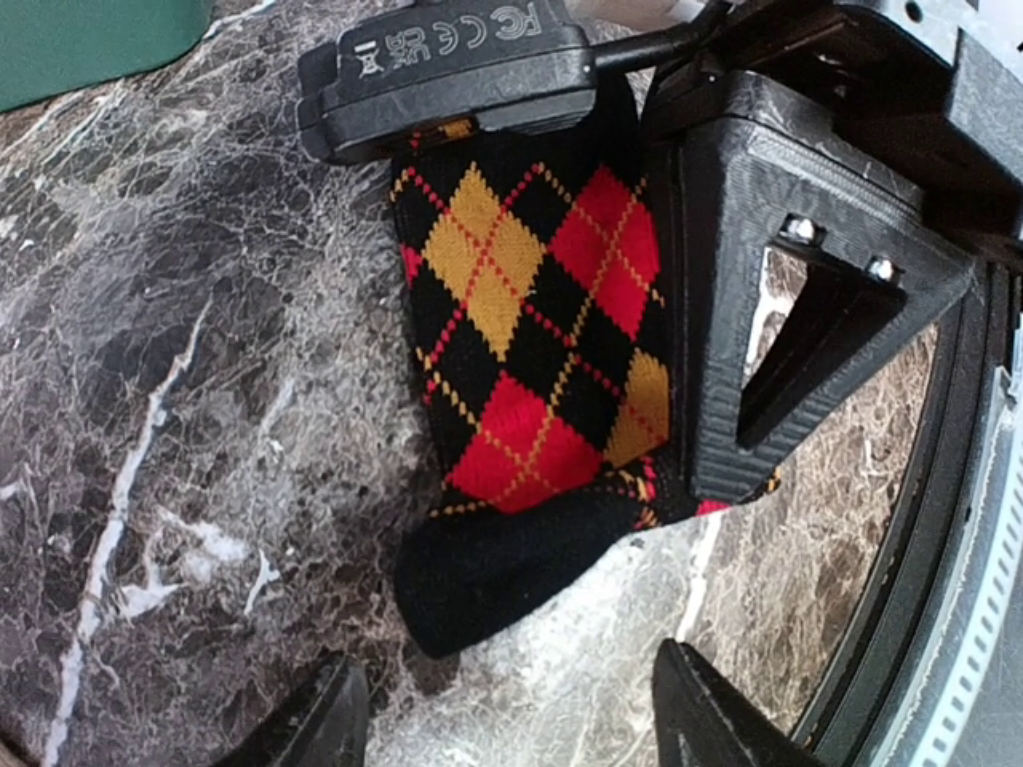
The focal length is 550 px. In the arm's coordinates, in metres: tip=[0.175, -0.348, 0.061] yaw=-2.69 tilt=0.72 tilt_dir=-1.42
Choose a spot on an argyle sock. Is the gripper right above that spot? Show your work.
Argyle sock: at (537, 278)
Spot straight below the gripper: (486, 652)
Offset right in the image ≈ 0.018 m
Offset up in the image ≈ 0.097 m
Image right, in the arm's axes = (cos(yaw), sin(yaw)) = (cos(-2.69), sin(-2.69)) = (-0.900, -0.436)
Image up, in the arm's axes = (-sin(yaw), cos(yaw)) = (0.436, -0.900)
Move = offset right × image right + offset up × image up = 0.018 × (-0.900, -0.436) + 0.097 × (0.436, -0.900) = (0.026, -0.095) m
New position = tip + move = (0.175, -0.348) + (0.026, -0.095) = (0.201, -0.443) m
Length of the move = √(0.026² + (-0.095)²) = 0.098 m
Lined up (within 0.02 m)? 0.098 ≥ 0.02, so no
